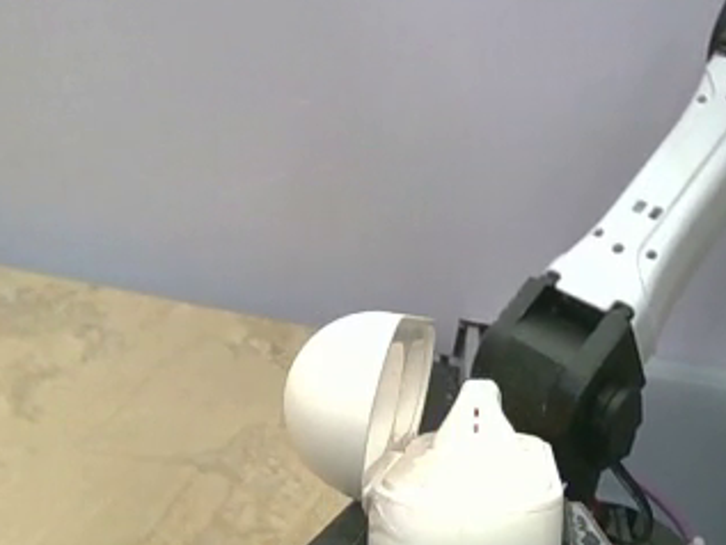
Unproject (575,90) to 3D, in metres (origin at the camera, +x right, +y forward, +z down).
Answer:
(0.167, 0.700, -0.142)

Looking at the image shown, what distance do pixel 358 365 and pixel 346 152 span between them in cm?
64.5

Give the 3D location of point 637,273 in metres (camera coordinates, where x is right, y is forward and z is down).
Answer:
(0.142, 0.451, 0.000)

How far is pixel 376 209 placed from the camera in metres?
0.757

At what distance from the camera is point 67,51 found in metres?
0.750

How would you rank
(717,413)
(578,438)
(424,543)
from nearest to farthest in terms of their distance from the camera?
1. (424,543)
2. (578,438)
3. (717,413)

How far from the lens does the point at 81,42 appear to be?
29.39 inches

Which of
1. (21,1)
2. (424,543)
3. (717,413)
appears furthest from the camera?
(21,1)

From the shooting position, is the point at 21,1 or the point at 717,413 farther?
the point at 21,1

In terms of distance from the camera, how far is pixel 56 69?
2.482 ft

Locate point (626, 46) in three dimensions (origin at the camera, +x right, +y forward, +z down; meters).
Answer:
(0.202, 0.683, -0.173)

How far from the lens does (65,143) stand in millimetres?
776

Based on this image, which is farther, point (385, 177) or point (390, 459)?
point (385, 177)

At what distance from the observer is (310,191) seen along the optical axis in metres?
0.759

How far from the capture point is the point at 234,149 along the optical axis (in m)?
0.757

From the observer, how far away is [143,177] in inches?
30.54

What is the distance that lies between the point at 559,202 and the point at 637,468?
9.37 inches

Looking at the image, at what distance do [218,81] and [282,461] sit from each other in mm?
322

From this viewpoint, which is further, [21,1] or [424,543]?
[21,1]

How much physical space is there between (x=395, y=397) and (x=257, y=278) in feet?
2.195

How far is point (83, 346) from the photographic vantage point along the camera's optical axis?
0.666 metres

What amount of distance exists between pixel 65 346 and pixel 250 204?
7.52 inches

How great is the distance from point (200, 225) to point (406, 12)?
243mm
